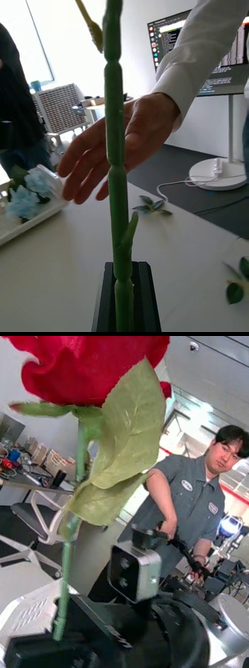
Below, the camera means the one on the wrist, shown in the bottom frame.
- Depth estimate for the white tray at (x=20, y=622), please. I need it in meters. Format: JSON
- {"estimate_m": 0.68}
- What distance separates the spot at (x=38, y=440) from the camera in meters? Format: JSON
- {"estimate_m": 3.15}
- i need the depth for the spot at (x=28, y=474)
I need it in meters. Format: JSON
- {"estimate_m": 2.44}
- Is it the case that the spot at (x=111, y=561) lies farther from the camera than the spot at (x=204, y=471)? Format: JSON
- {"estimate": false}
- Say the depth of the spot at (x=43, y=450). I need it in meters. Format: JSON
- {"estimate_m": 2.97}
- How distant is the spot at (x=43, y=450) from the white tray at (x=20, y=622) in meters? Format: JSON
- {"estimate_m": 2.49}
